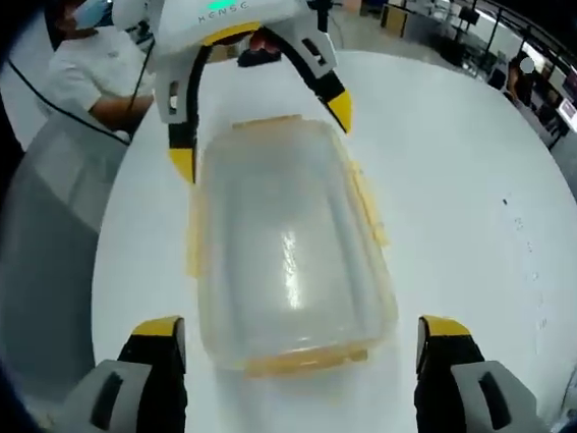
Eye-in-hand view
> Is it the case that the spot at pixel x=376, y=134 lies farther from the camera than the spot at pixel x=378, y=91?
no
> When you look at this photo, can you tell me which of the two, the spot at pixel x=381, y=198 or the spot at pixel x=396, y=139, is positioned farther away from the camera that took it?
the spot at pixel x=396, y=139
> Depth reading at the spot at pixel x=342, y=188?
~21.7 cm
> Compare the spot at pixel x=472, y=224 with the spot at pixel x=464, y=178: which one is closer to the camera?
the spot at pixel x=472, y=224
